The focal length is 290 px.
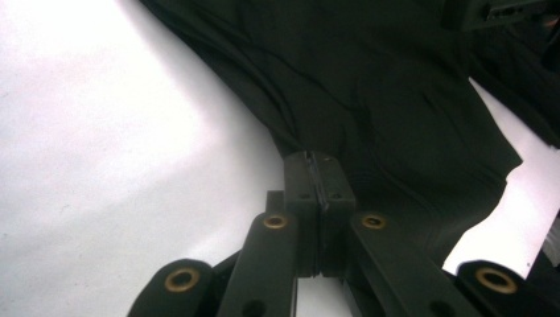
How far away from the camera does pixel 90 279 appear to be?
0.105 m

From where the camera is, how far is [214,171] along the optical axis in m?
0.136

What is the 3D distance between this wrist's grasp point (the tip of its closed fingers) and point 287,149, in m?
0.032

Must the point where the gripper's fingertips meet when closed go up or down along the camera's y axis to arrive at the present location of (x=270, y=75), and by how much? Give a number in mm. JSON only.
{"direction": "up", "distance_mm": 55}

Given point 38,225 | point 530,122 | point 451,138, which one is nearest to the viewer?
point 38,225

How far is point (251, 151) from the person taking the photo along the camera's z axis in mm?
147

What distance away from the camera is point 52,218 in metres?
0.108

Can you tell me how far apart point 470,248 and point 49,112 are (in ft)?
0.761

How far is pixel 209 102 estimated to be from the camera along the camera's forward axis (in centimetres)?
14.9

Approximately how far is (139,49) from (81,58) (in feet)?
0.087

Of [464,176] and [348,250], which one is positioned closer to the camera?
[348,250]

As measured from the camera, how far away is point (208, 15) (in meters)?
0.162

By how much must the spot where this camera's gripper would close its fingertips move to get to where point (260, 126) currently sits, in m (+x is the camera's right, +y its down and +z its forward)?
(-0.020, -0.025, 0.037)

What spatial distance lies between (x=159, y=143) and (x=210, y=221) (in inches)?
1.71

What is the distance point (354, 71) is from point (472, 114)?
103mm

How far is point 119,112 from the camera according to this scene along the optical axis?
13.2 centimetres

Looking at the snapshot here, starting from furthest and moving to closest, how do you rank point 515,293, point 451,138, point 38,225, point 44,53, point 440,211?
point 451,138 → point 440,211 → point 44,53 → point 38,225 → point 515,293

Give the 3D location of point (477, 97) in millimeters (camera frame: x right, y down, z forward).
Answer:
(156, -49, 225)

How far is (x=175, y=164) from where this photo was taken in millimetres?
131

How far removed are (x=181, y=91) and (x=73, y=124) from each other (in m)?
0.050

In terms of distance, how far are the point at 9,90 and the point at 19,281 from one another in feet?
0.258

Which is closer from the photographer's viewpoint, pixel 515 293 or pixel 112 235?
pixel 515 293

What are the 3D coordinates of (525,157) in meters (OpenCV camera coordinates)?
(0.191, -0.001, 0.221)

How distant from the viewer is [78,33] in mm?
140

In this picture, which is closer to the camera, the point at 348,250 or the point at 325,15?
the point at 348,250

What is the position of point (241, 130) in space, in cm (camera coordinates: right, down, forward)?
(-2.0, -1.5, 14.9)

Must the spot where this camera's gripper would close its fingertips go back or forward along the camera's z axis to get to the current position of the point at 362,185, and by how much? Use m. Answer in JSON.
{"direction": "forward", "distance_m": 0.048}
